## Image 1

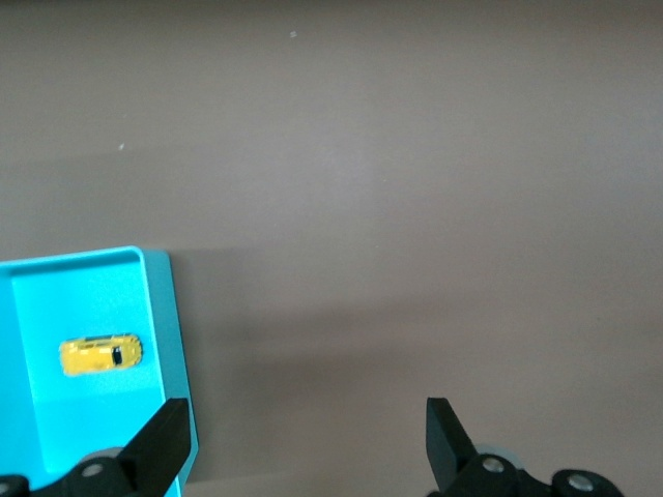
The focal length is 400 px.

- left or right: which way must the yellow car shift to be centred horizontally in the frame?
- right
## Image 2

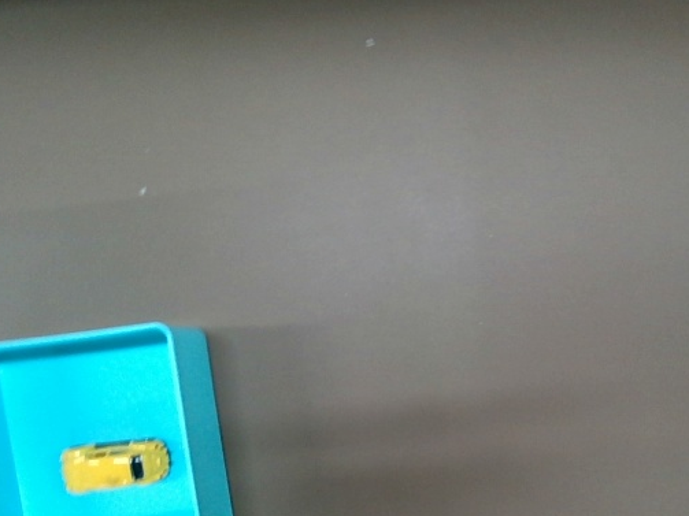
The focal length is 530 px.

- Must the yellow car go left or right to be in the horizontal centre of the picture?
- right
